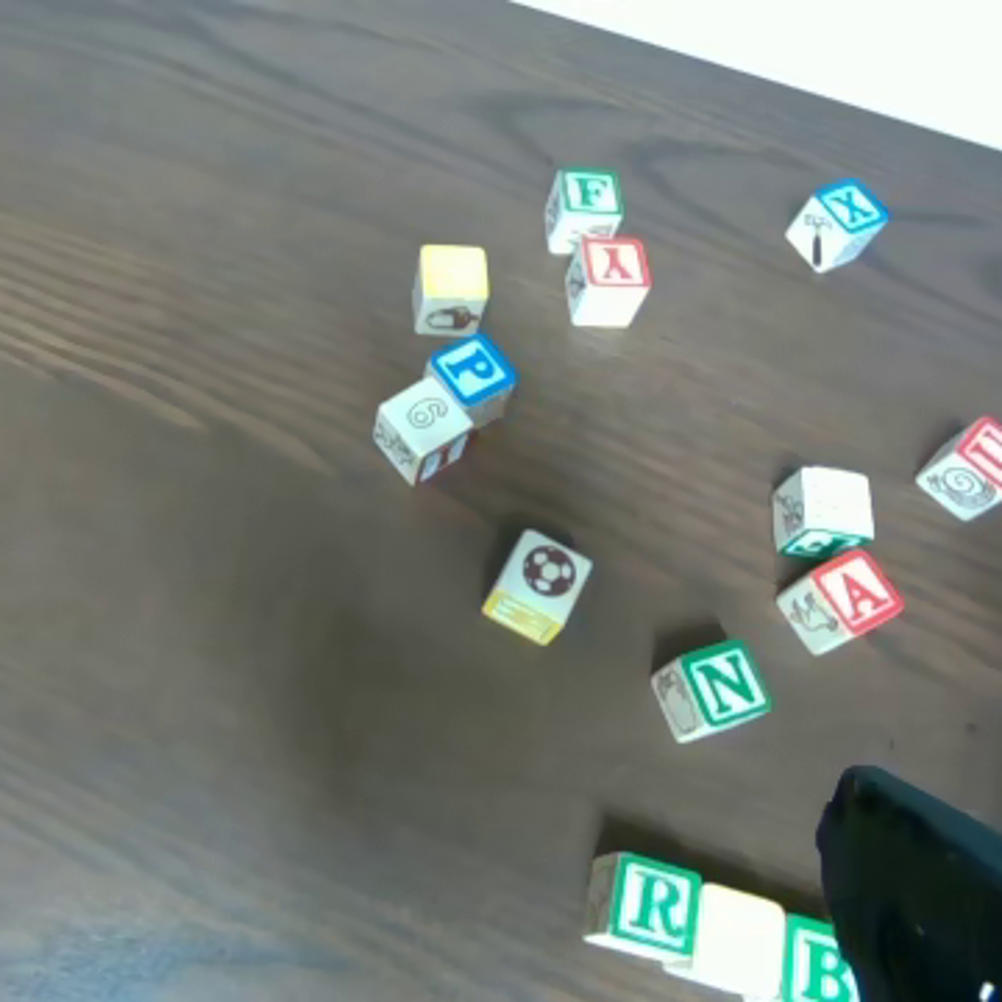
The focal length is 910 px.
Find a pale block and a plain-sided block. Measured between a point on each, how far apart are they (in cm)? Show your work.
Pale block: pixel (424, 421), depth ≈ 38.1 cm
Plain-sided block: pixel (819, 499), depth ≈ 38.2 cm
Gap in the image plane ≈ 17.1 cm
Depth gap = 38.2 - 38.1 = 0.1 cm
Straight-line distance = √(gap in the image plane² + depth gap²) = √(17.1² + 0.1²) = 17.1 cm
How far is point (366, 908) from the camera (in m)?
0.326
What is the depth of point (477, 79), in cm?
51.9
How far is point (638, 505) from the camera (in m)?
0.408
